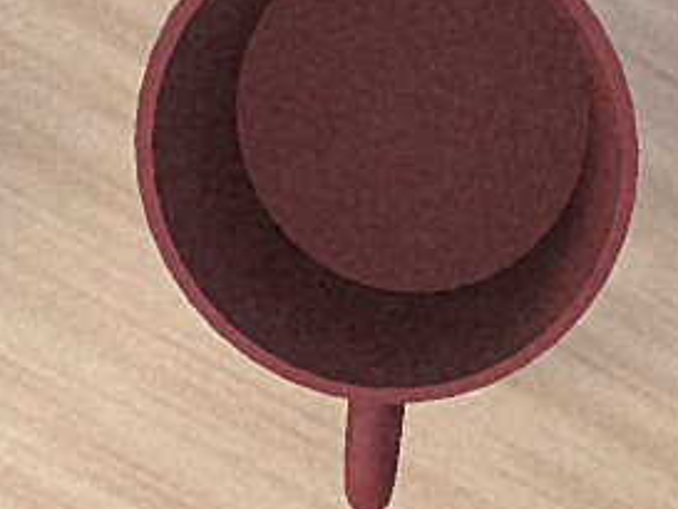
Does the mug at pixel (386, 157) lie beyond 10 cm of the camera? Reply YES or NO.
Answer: YES
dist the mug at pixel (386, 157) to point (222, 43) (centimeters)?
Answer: About 5.1 cm.
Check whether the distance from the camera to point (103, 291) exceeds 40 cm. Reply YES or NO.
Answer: NO
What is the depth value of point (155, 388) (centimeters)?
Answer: It's about 30.6 cm away.
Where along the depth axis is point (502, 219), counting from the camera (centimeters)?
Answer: 28.0 cm.
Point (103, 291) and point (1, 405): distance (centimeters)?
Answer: 4.2 cm or so.
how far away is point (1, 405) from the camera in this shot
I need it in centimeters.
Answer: Approximately 31.2 cm.
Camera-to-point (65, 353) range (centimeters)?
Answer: Estimated at 30.6 cm.
